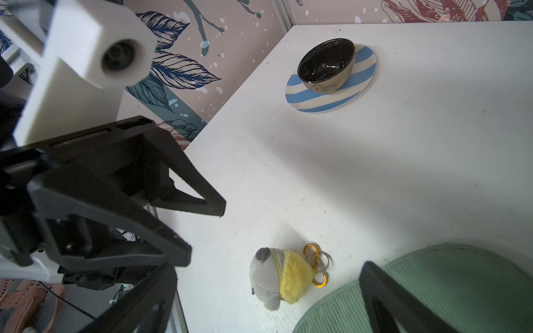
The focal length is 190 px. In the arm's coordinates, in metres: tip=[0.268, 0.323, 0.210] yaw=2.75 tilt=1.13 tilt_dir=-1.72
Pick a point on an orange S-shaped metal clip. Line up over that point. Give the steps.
Orange S-shaped metal clip: pixel (317, 261)
Where the gripper would land: (333, 292)
Gap right in the image ≈ -0.019 m
Gap up in the image ≈ 0.035 m
Image right, in the arm's axes = (cos(yaw), sin(yaw)) = (cos(2.75), sin(2.75)) = (-0.924, 0.382)
Image up, in the arm's axes = (-sin(yaw), cos(yaw)) = (-0.382, -0.924)
Move = gap right × image right + gap up × image up = -0.019 × (-0.924, 0.382) + 0.035 × (-0.382, -0.924) = (0.004, -0.040) m
Goal = tip + move = (0.268, 0.323) + (0.004, -0.040) = (0.272, 0.283) m
Length of the move = √(0.004² + (-0.040)²) = 0.040 m
Already lined up (within 0.02 m)? 0.040 ≥ 0.02, so no
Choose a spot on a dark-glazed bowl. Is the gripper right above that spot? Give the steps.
Dark-glazed bowl: pixel (324, 67)
Where the gripper would land: (333, 292)
Gap right in the image ≈ 0.057 m, ignoring height (the point only appears left of the landing spot because of the viewpoint)
Gap up in the image ≈ 0.380 m
Image right, in the arm's axes = (cos(yaw), sin(yaw)) = (cos(2.75), sin(2.75)) = (-0.924, 0.382)
Image up, in the arm's axes = (-sin(yaw), cos(yaw)) = (-0.382, -0.924)
Move = gap right × image right + gap up × image up = 0.057 × (-0.924, 0.382) + 0.380 × (-0.382, -0.924) = (-0.198, -0.329) m
Goal = tip + move = (0.268, 0.323) + (-0.198, -0.329) = (0.070, -0.006) m
Length of the move = √((-0.198)² + (-0.329)²) = 0.384 m
Lined up (within 0.02 m)? 0.384 ≥ 0.02, so no
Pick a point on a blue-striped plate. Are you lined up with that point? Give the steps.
Blue-striped plate: pixel (311, 102)
Where the gripper would land: (333, 292)
Gap right in the image ≈ 0.013 m, ignoring height (the point only appears left of the landing spot because of the viewpoint)
Gap up in the image ≈ 0.332 m
Image right, in the arm's axes = (cos(yaw), sin(yaw)) = (cos(2.75), sin(2.75)) = (-0.924, 0.382)
Image up, in the arm's axes = (-sin(yaw), cos(yaw)) = (-0.382, -0.924)
Move = gap right × image right + gap up × image up = 0.013 × (-0.924, 0.382) + 0.332 × (-0.382, -0.924) = (-0.139, -0.302) m
Goal = tip + move = (0.268, 0.323) + (-0.139, -0.302) = (0.129, 0.021) m
Length of the move = √((-0.139)² + (-0.302)²) = 0.332 m
Lined up (within 0.02 m)? 0.332 ≥ 0.02, so no
